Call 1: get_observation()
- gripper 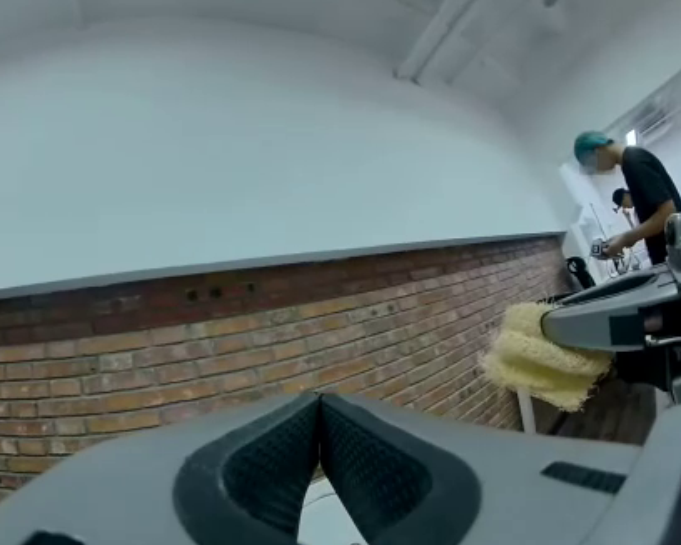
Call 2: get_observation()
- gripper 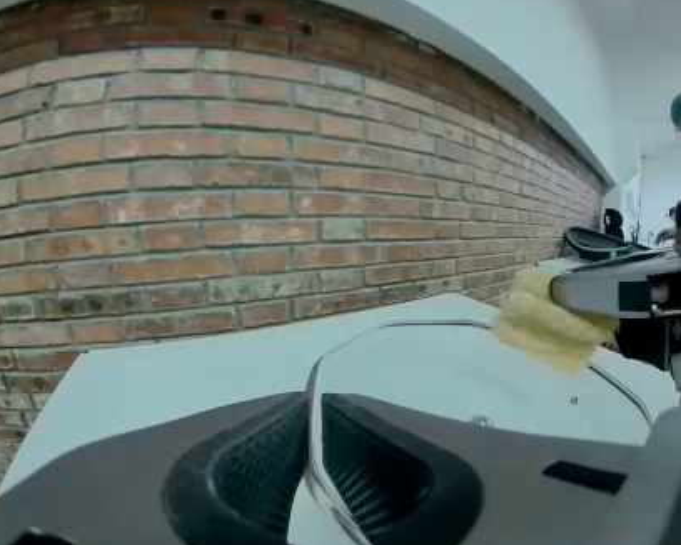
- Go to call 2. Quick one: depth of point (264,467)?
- 6.8 centimetres
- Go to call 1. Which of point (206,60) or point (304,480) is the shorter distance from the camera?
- Point (304,480)
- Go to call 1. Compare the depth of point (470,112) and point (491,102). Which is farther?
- Point (491,102)
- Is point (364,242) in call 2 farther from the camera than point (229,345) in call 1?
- Nope
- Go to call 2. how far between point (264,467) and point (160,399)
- 25.4 centimetres
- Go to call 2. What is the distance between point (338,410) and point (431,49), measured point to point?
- 90.7 centimetres
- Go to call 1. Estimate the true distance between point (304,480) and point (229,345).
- 71.5 centimetres
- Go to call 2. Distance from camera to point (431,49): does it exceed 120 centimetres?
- Nope
